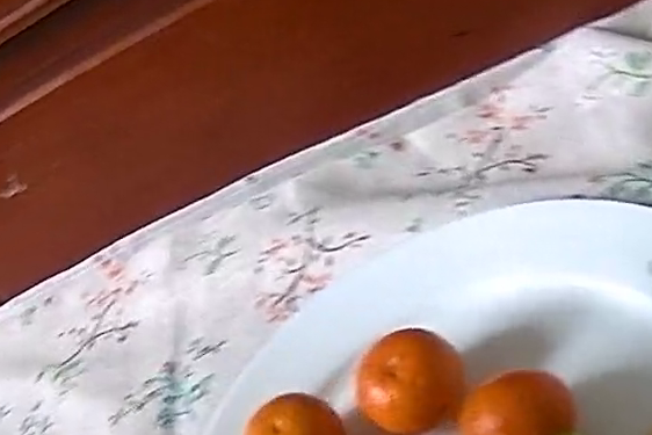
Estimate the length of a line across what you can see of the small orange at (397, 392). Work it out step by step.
True size ≈ 3.4 cm
Edge pixels: (370, 420), (448, 342)
Size in the image = √((448 - 370)² + (420 - 342)²) = 110 px
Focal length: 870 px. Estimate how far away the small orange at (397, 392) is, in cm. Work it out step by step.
Depth = focal length × true size / size in the image = 870 × 3.4 / 110 = 26.9 cm
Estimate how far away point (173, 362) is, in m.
0.373
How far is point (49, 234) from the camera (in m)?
0.440
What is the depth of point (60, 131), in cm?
39.5
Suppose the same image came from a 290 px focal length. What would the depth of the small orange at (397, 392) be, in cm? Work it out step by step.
Depth = focal length × true size / size in the image = 290 × 3.4 / 110 = 9.0 cm
